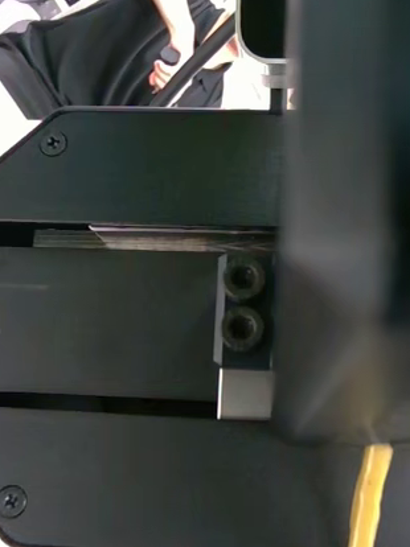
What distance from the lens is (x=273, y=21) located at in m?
0.105

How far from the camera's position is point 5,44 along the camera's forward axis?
1.426 meters

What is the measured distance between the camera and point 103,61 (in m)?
1.407

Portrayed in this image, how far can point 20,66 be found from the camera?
139.3 cm

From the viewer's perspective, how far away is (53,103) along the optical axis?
4.632ft

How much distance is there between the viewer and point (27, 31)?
56.40 inches

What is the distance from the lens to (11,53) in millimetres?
1393

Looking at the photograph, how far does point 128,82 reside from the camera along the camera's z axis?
141.8cm
